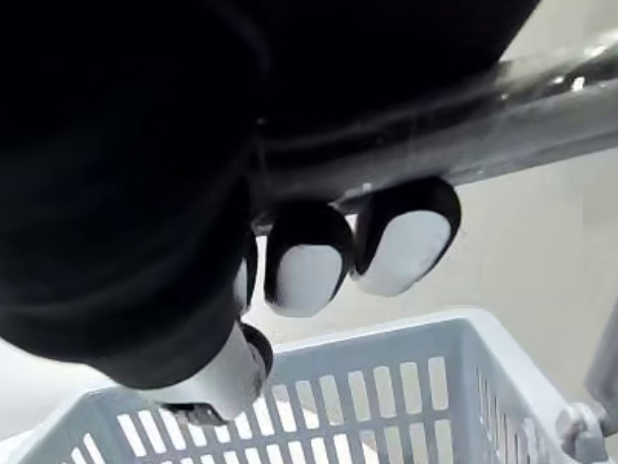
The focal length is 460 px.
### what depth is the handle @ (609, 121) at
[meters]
~0.087 m

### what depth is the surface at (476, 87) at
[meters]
~0.085 m

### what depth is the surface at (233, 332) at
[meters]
~0.087 m

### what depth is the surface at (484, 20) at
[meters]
~0.074 m

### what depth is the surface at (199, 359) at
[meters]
~0.078 m

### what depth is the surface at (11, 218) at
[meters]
~0.049 m

